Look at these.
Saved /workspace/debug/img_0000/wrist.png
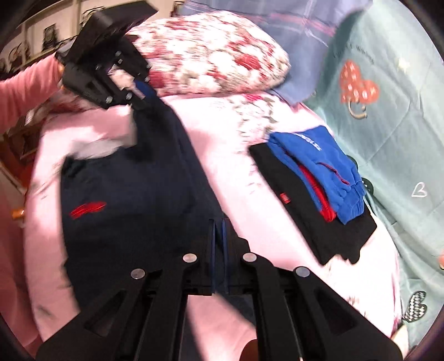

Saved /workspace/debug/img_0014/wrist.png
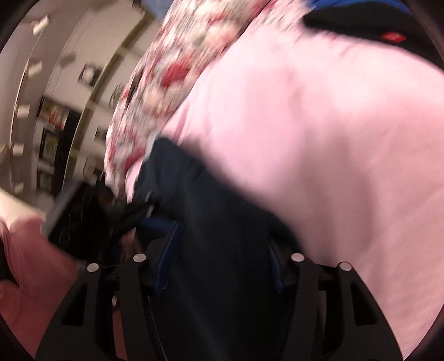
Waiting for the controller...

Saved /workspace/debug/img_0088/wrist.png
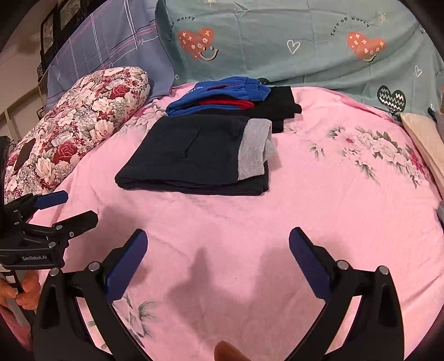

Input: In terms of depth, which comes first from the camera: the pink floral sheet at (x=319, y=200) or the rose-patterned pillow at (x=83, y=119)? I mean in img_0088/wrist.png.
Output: pink floral sheet
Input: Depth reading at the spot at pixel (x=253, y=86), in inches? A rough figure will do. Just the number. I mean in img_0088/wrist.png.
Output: 14
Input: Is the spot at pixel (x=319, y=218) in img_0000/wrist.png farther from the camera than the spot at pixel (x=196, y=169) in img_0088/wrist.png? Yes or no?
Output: yes
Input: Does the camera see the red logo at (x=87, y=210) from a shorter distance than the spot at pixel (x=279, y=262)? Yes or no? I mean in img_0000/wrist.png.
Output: yes
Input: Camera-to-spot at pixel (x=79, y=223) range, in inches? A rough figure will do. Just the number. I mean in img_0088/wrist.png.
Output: 5
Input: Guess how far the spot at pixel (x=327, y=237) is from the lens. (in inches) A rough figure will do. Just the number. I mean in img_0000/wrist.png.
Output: 11
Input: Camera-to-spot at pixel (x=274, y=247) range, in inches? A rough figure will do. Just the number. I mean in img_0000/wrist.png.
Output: 10
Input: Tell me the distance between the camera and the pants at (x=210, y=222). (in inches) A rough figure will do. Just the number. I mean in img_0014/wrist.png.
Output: 6
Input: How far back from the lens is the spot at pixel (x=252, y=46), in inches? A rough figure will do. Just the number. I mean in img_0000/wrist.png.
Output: 16
